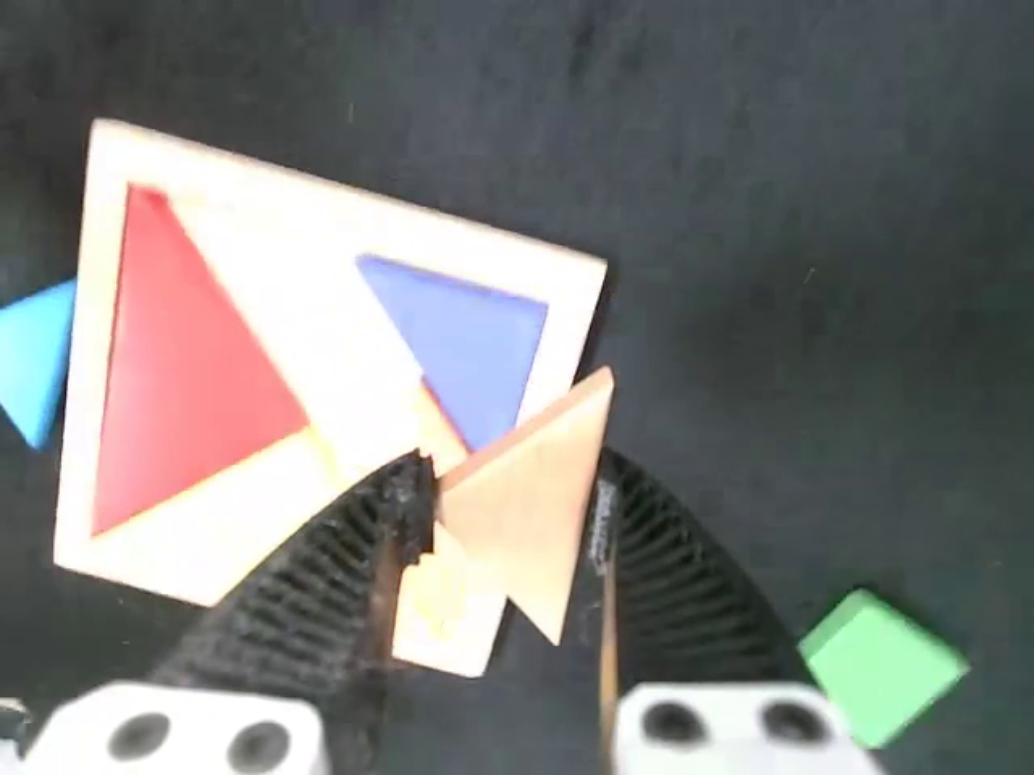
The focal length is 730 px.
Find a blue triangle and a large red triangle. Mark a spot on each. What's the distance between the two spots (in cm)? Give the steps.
Blue triangle: pixel (37, 322), depth ≈ 18.4 cm
Large red triangle: pixel (199, 399), depth ≈ 18.9 cm
Gap in the image plane ≈ 4.3 cm
Depth gap = 18.9 - 18.4 = 0.5 cm
Straight-line distance = sqrt(gap in the image plane^2 + depth gap^2) = sqrt(4.3^2 + 0.5^2) = 4.3 cm
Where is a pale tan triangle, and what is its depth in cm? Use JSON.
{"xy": [514, 499], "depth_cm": 12.3}
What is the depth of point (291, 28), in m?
0.165
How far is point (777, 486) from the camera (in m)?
0.195
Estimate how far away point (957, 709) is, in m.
0.217
